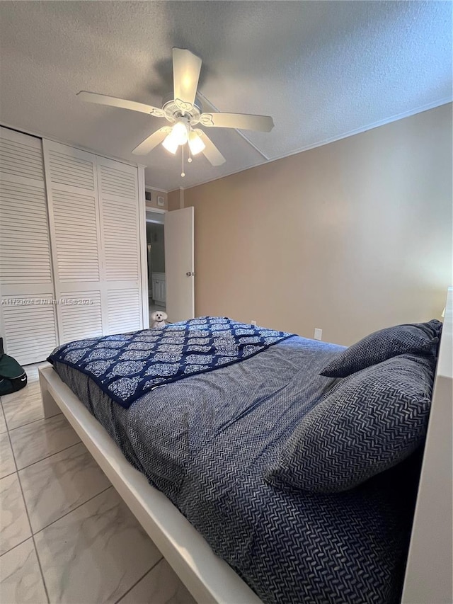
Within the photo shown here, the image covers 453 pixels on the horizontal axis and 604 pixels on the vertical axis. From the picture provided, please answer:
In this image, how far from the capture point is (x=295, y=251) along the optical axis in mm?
2951

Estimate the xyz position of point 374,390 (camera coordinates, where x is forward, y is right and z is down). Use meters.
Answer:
(0.58, 0.35, 0.21)

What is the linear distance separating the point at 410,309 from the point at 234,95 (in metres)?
2.36

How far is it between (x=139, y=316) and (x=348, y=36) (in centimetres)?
342

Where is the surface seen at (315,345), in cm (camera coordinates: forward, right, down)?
(180, 65, 32)

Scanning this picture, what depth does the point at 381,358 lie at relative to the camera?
98 centimetres

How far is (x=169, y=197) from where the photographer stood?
437 cm

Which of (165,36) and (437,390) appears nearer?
(437,390)

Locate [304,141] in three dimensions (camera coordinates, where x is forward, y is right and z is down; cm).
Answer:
(259, 82, -169)

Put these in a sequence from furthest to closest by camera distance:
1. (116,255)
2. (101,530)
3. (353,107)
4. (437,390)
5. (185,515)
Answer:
(116,255)
(353,107)
(101,530)
(185,515)
(437,390)

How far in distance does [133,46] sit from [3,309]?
2571 mm

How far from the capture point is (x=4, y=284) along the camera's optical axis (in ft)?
8.19

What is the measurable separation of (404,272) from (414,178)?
2.69 feet

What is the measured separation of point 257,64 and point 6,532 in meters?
2.86

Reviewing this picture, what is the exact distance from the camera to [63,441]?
63.2 inches

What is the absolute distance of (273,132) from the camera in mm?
2420

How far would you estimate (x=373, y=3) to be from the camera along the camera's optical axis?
49.8 inches

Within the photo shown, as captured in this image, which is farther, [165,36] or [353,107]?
[353,107]

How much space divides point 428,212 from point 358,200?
0.60 meters

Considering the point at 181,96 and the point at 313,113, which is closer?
the point at 181,96

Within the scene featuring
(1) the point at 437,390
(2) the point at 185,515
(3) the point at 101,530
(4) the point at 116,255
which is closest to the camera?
(1) the point at 437,390

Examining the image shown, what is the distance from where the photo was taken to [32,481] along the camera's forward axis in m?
1.31

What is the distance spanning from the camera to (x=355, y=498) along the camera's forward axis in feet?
2.00
